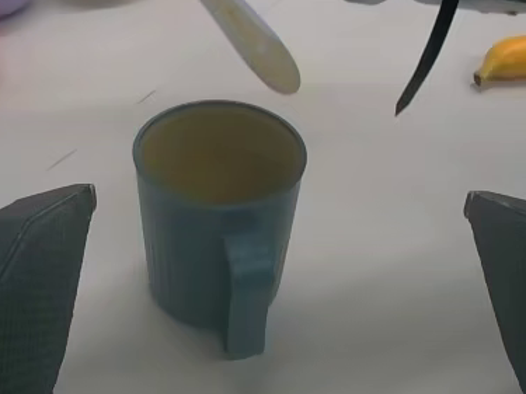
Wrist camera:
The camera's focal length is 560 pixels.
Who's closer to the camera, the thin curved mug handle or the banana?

the thin curved mug handle

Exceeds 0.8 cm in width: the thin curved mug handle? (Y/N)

Y

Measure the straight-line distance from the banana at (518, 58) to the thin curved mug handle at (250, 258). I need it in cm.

about 34.9 cm

